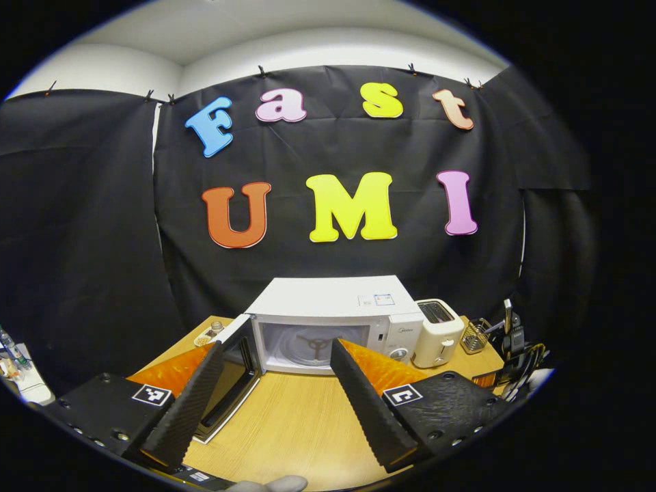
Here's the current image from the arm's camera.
**Question:** distance from camera to point (221, 180)?
**Answer:** 78.0cm

**Question:** Measure how far point (221, 180) and point (313, 201) are from each other.
**Answer:** 39.4cm

**Question:** Quick check: how far is point (445, 139) from point (270, 329)?
**Answer:** 104.7cm

**Question:** Which of point (270, 329) and point (445, 139) is at the front, depth-wise?
**Answer:** Point (270, 329)

**Question:** depth from camera for point (313, 201)
**Answer:** 80.5cm

**Question:** How far off is point (221, 201) from whoever took this picture?
**Answer:** 78.6cm

